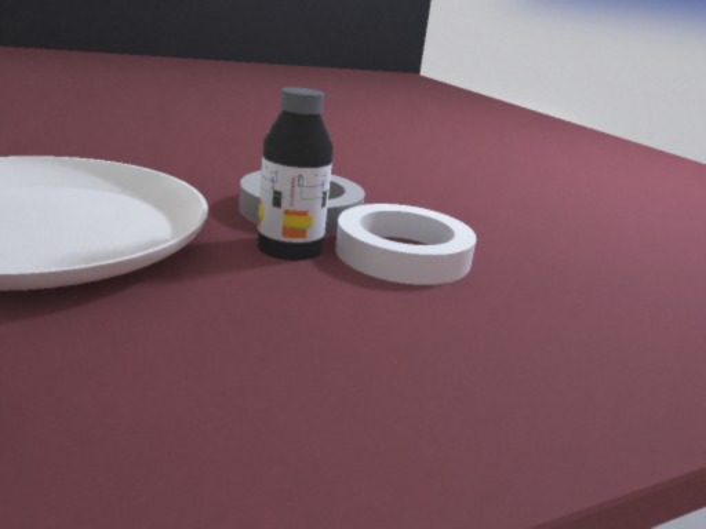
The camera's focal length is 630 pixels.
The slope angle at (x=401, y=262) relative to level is 90 deg.
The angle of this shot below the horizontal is 23 deg.
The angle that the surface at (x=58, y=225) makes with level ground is 0 deg.
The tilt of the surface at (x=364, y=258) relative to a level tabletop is 90 deg.
